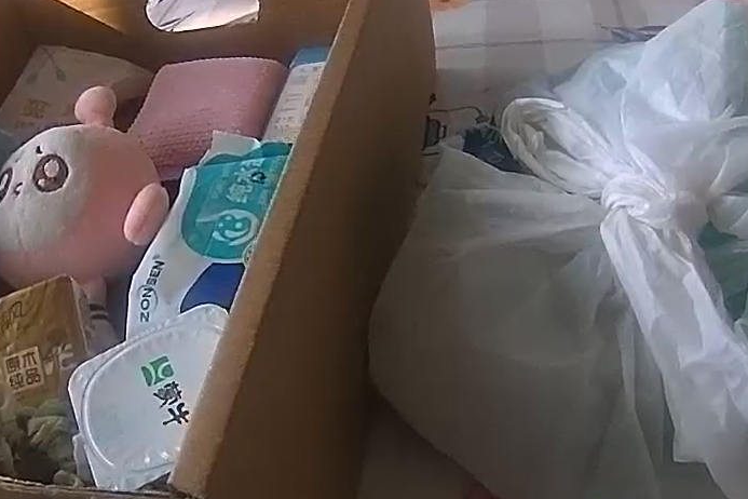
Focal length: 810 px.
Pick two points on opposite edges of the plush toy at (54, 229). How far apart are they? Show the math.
Real size ≈ 9.4 cm
Edge pixels: (0, 276), (146, 151)
Size in pixels = √((146 - 0)² + (276 - 151)²) = 192 px
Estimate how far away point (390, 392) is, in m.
0.29
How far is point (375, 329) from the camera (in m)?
0.29
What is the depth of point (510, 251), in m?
0.25
